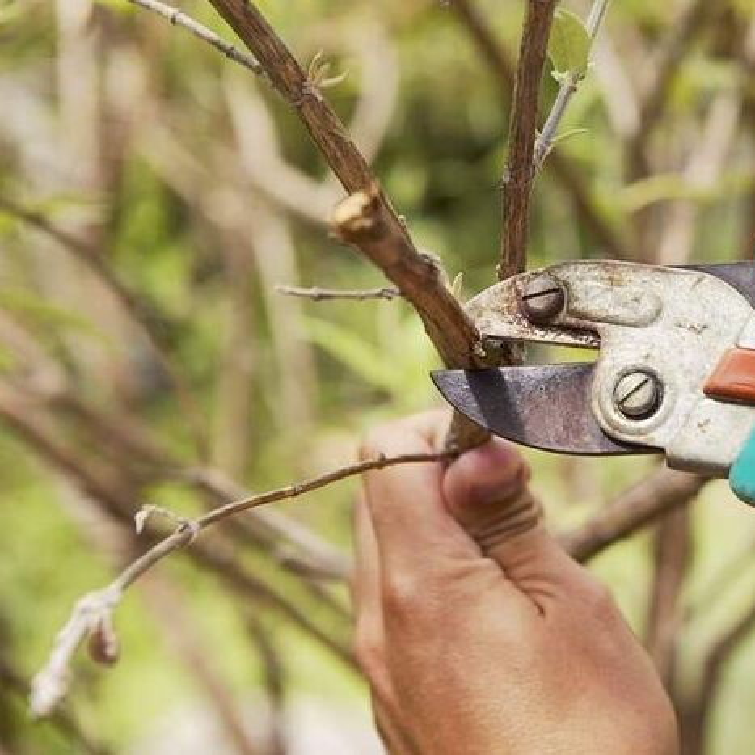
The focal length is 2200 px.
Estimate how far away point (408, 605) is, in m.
0.500
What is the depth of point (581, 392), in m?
0.483
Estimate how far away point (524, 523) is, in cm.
51.8
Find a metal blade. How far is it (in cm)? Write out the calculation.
Position in the image: (534, 406)
Opposite edges: (430, 375), (658, 451)
Size in pixels = √((658 - 430)² + (451 - 375)²) = 240 px
Physical size ≈ 5.2 cm
Distance = focal length × physical size / size in pixels = 2200 × 5.2 / 240 = 47.7 cm
